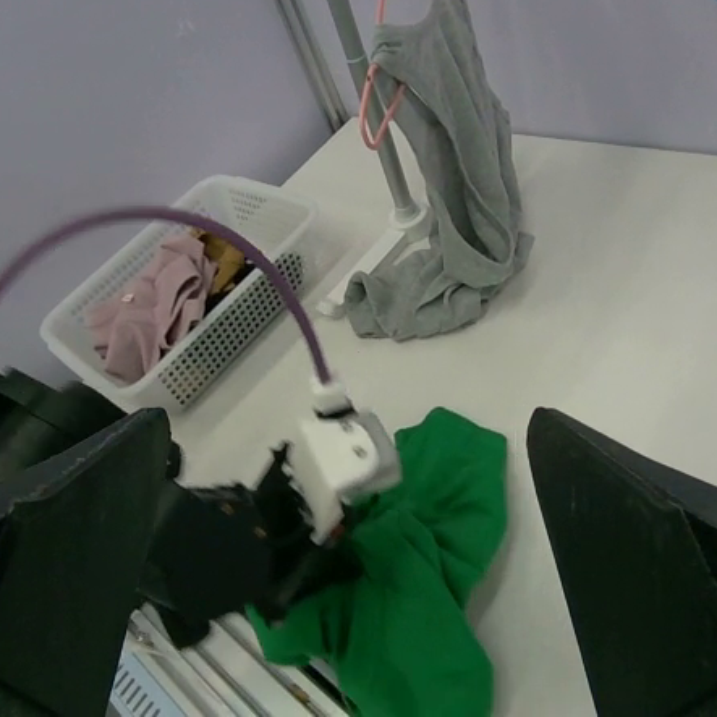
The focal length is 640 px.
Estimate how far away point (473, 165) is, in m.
0.654
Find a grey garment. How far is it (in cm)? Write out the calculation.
Location: (436, 292)
Edge pixels: (431, 335), (467, 10)
Apparent size = sqrt((467 - 431)^2 + (335 - 10)^2) = 327 px
Physical size ≈ 34.5 cm
Depth = focal length * physical size / apparent size = 640 * 34.5 / 327 = 67.5 cm
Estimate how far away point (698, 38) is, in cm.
68.7
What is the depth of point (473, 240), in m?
0.679
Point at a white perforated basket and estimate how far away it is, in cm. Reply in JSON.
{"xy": [259, 211], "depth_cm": 90.9}
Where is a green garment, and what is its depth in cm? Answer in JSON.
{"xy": [392, 632], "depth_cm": 47.7}
